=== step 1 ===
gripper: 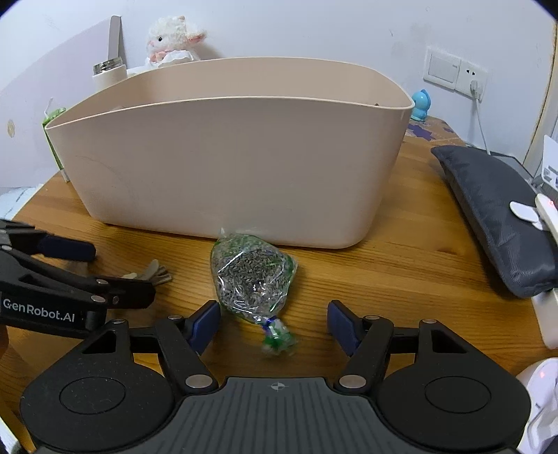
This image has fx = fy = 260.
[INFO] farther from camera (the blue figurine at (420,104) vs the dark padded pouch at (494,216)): the blue figurine
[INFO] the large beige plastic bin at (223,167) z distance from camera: 14.3 cm
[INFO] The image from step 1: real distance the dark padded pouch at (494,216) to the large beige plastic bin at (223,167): 24.1 cm
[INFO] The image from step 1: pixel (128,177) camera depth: 15.8 cm
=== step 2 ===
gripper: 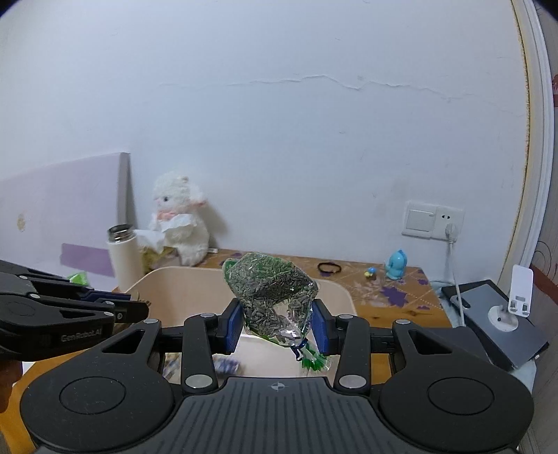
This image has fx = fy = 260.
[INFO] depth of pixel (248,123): 58.7 cm
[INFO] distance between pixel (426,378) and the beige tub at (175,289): 40.2 cm
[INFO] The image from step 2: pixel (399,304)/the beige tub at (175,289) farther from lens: pixel (399,304)
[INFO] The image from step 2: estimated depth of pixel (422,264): 64.5 cm
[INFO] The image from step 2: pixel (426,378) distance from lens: 5.3 cm
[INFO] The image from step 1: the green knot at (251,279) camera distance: 13.7 cm
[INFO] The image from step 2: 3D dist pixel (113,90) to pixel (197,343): 88.0 cm
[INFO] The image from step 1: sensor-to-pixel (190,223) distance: 18.6 cm
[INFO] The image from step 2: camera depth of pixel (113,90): 59.1 cm
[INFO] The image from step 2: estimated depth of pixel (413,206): 59.1 cm
